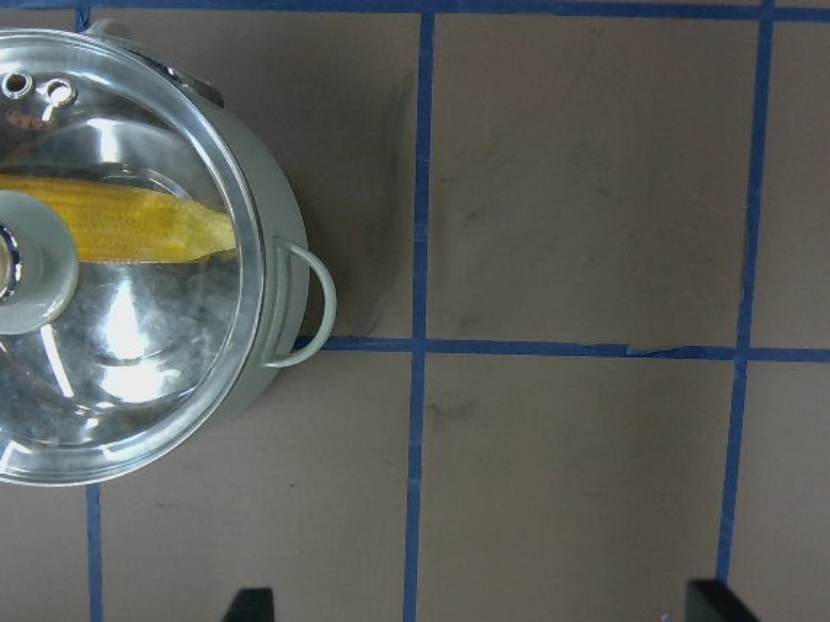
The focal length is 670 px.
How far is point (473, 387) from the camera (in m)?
0.50
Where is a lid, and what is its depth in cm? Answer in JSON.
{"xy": [109, 246], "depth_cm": 39.8}
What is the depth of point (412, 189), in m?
0.48
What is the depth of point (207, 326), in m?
0.40
